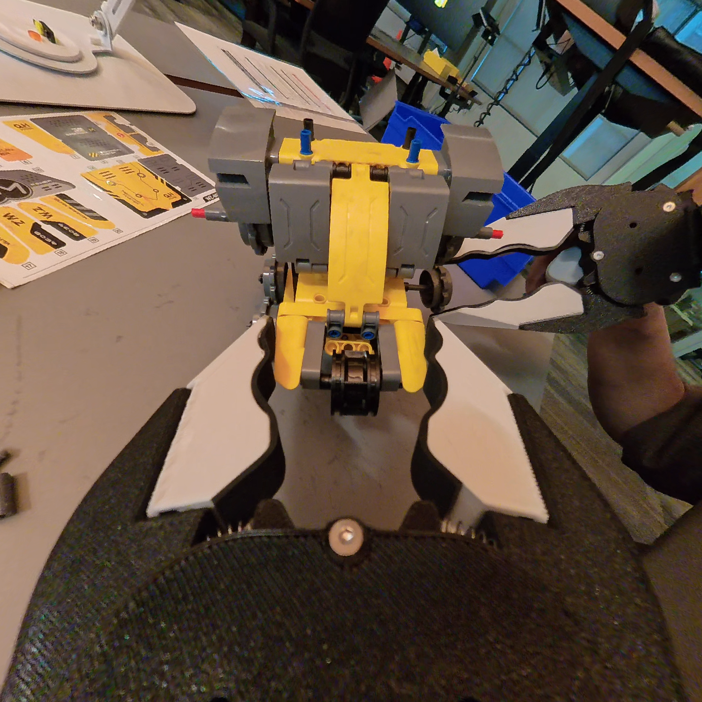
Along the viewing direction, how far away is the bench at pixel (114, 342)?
Its depth is about 16.6cm.
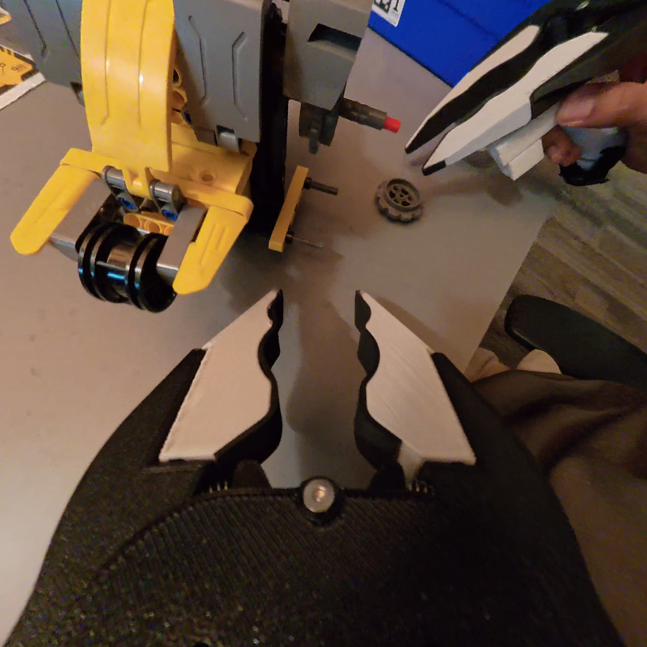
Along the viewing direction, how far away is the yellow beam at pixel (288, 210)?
Its depth is about 17.0cm.
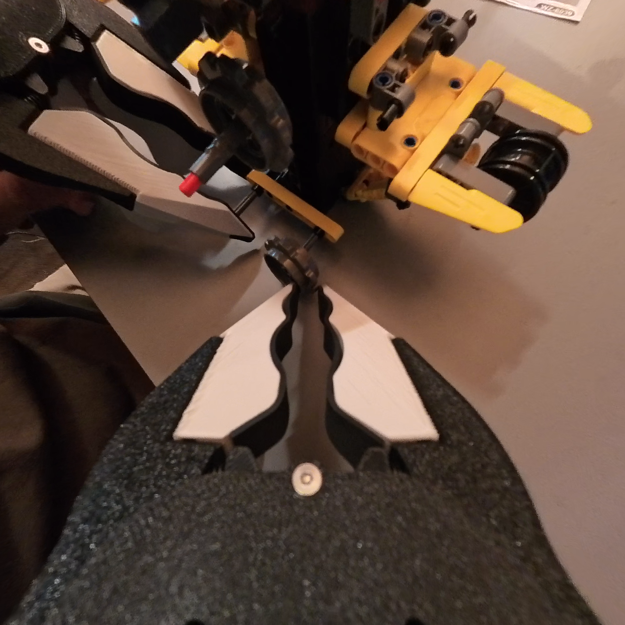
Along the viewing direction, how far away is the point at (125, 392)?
Its depth is about 21.9cm.
